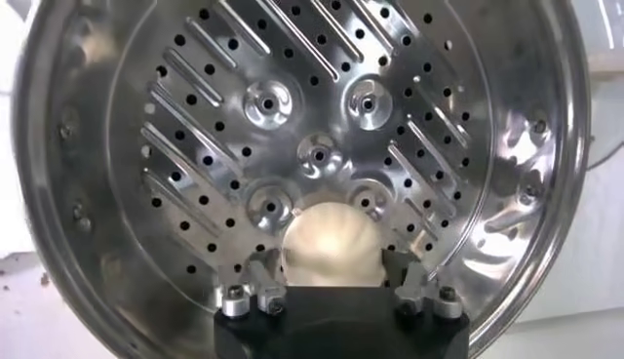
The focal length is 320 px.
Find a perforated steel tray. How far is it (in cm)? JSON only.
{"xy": [303, 127], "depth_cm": 25.1}
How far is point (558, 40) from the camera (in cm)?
21.2
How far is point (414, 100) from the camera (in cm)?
25.6
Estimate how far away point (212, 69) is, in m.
0.239
